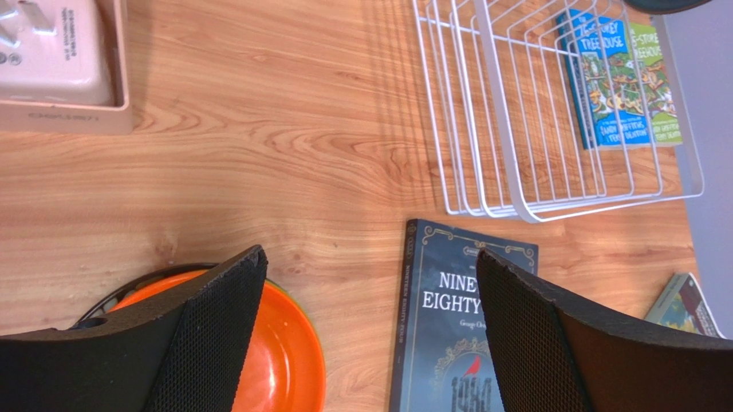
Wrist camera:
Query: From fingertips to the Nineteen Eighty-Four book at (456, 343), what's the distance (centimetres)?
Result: Distance is 22 cm.
